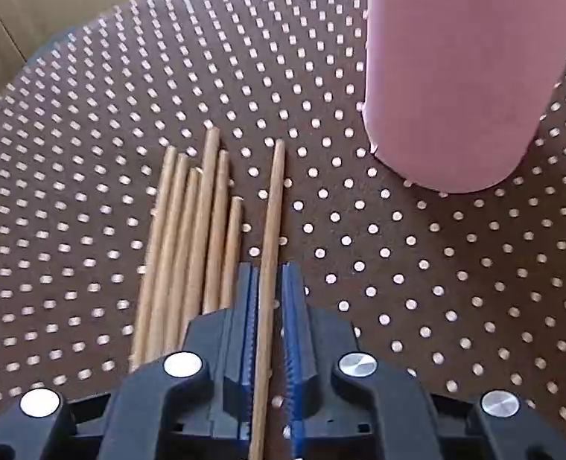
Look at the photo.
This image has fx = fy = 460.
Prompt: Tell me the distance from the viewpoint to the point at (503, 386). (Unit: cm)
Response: 14.2 cm

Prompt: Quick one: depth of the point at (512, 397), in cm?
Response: 7.0 cm

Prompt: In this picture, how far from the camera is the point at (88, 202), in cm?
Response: 19.3 cm

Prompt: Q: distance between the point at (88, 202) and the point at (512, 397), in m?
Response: 0.182 m

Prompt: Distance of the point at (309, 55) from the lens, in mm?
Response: 219 mm

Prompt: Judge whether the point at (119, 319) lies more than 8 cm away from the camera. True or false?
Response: True

